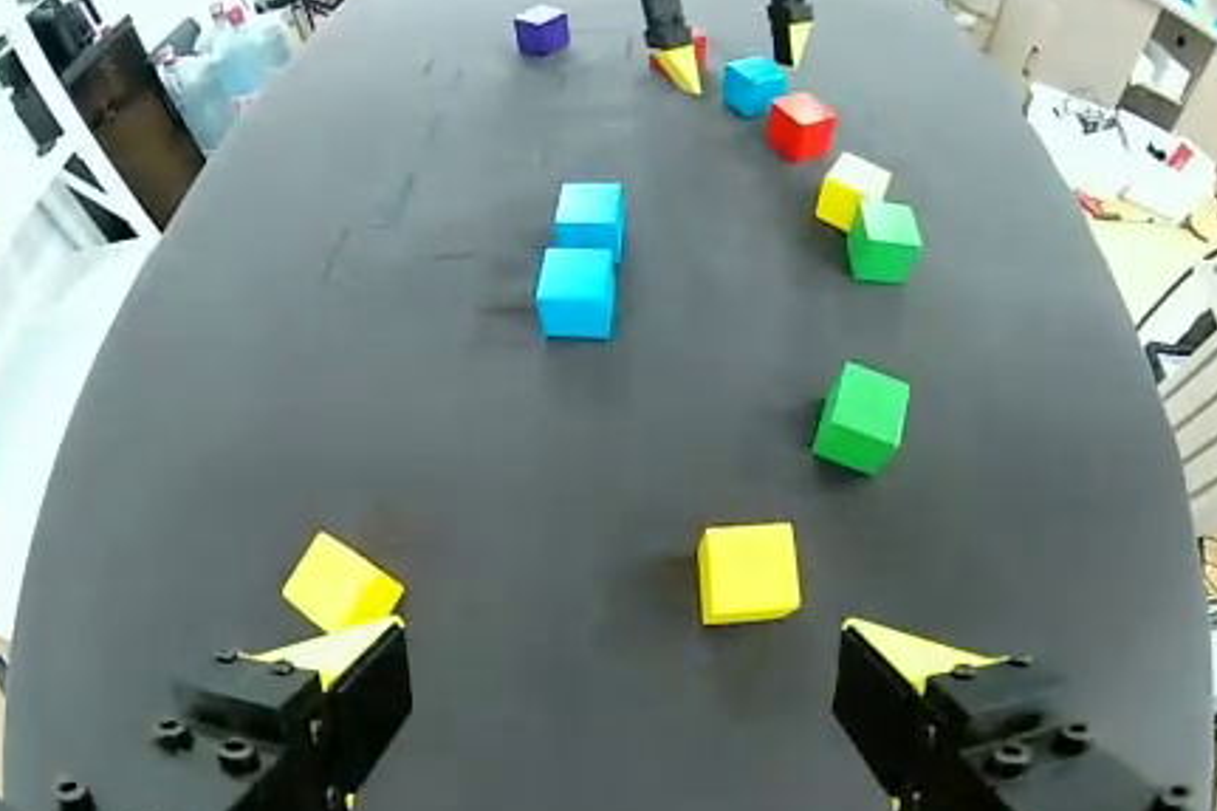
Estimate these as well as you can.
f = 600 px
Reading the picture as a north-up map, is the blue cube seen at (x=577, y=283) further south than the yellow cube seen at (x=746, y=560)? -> no
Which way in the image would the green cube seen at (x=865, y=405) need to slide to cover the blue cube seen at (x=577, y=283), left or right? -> left
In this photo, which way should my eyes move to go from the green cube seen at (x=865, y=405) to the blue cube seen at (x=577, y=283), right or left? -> left
